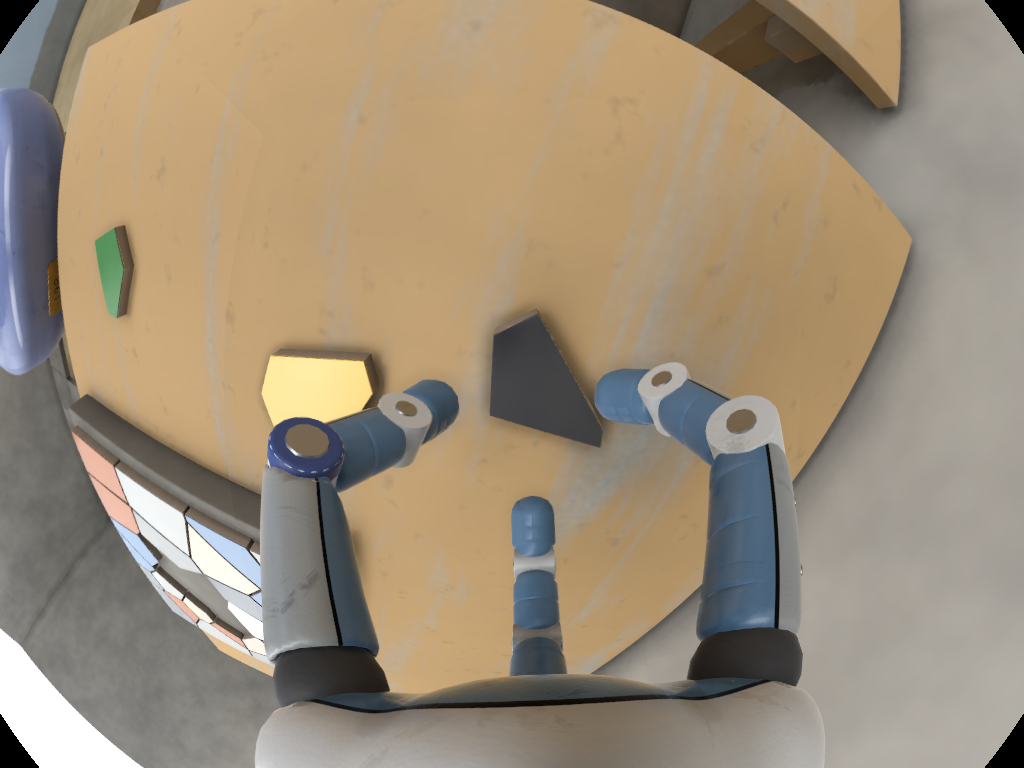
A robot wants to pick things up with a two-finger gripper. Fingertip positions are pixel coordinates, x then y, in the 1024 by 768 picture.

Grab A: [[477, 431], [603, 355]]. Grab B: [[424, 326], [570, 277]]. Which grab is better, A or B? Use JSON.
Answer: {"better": "A", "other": "slips"}

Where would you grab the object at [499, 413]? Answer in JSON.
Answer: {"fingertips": [[477, 422], [596, 363]]}

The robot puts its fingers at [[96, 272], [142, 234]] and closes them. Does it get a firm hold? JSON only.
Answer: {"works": true}

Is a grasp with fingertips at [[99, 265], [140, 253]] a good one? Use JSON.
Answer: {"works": true}

